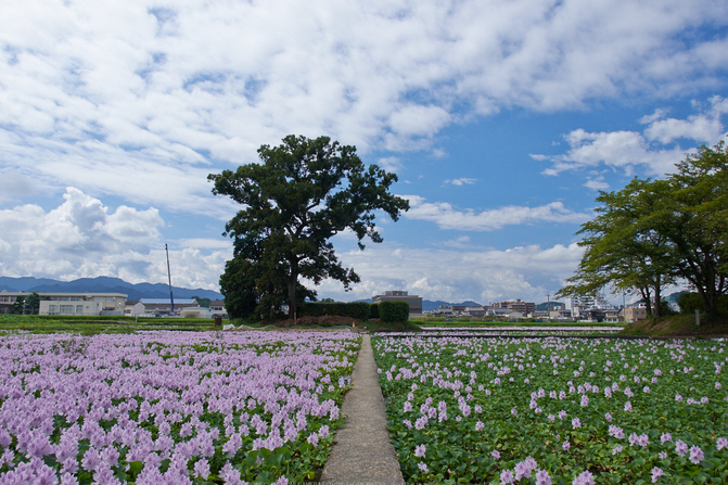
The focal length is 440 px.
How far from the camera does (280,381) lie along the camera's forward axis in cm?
633

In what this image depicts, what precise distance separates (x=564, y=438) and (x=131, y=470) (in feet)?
12.1

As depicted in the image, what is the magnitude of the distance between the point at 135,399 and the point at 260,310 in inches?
1102

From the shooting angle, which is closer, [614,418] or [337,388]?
[614,418]

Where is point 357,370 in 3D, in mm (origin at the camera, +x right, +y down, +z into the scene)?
(-134, 2574, 8823)

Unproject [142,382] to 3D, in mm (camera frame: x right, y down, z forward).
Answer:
(-2939, 1857, 5841)

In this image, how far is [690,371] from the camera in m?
8.04

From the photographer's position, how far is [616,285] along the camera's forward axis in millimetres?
23617

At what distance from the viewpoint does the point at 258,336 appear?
53.0ft

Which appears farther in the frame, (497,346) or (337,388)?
(497,346)

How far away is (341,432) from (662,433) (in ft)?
10.0

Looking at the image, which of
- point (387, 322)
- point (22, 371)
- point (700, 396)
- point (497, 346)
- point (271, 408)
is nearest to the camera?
point (271, 408)

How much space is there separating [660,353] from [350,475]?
1142 centimetres

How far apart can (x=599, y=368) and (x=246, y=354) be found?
286 inches

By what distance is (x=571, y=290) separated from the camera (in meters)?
26.4

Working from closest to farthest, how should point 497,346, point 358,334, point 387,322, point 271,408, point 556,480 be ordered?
point 556,480 < point 271,408 < point 497,346 < point 358,334 < point 387,322

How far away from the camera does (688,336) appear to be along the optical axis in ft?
62.5

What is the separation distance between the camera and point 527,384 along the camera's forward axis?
22.6 feet

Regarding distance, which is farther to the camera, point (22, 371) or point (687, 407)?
point (22, 371)

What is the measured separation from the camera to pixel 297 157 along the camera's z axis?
32412 mm

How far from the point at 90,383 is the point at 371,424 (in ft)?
11.9

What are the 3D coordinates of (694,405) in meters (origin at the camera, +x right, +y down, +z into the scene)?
(4.03, 1.98, 5.32)

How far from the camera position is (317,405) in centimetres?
490
